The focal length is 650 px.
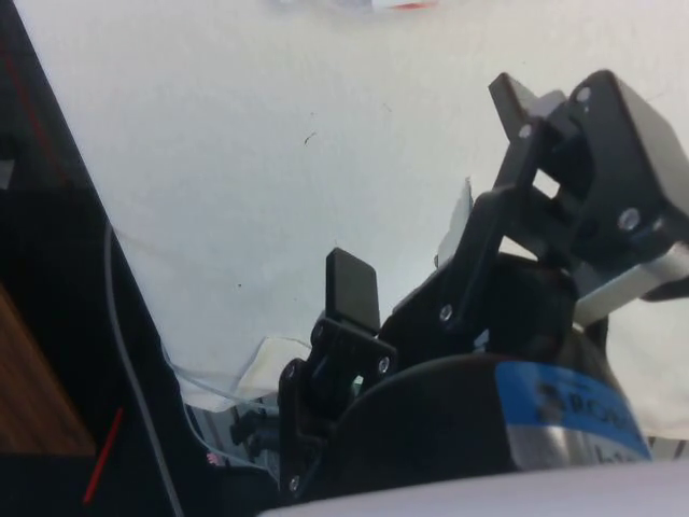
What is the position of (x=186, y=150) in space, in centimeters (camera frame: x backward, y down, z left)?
(-62.7, -11.5, 15.2)

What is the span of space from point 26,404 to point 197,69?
25.76 inches

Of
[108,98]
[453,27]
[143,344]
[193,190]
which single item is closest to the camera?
[453,27]

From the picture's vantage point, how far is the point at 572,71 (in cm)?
54.4

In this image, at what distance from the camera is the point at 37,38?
0.565 m

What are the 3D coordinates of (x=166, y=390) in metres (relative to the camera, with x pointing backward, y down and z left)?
(-1.098, 0.200, 0.300)

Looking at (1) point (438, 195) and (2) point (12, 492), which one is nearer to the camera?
(1) point (438, 195)

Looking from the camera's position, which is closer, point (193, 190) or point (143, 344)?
point (193, 190)

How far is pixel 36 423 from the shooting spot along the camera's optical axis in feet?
3.326

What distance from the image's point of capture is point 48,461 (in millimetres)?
1065

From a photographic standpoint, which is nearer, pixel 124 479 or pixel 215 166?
pixel 215 166

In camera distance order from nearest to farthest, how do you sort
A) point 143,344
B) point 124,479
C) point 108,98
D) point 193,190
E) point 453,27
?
point 453,27, point 108,98, point 193,190, point 124,479, point 143,344

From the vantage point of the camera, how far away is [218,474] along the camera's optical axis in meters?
1.007

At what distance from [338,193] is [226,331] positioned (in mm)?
253

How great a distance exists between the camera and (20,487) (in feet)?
3.417

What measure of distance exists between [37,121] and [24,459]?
82.8cm

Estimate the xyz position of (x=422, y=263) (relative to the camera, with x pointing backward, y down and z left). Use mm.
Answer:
(-696, -8, -81)

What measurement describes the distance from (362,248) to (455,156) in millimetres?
144

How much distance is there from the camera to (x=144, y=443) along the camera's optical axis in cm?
107.4

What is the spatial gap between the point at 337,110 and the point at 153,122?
173 millimetres

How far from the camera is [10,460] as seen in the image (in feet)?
3.521

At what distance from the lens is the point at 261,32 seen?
54.5 cm

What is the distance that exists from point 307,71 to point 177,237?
24.3 centimetres
